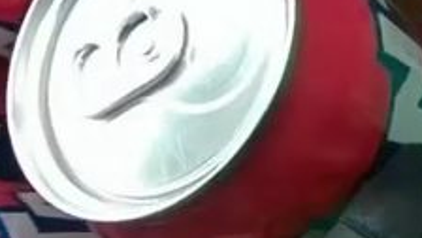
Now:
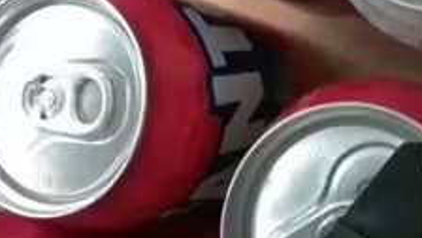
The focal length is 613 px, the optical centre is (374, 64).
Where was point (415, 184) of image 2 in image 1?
on the gripper
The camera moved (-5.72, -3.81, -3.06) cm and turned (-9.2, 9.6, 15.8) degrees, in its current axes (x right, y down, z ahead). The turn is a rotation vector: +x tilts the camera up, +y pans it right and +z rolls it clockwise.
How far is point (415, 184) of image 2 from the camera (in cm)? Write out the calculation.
Same point in image 1: it moves with the camera, so can't triangulate
Estimated depth: about 8.7 cm
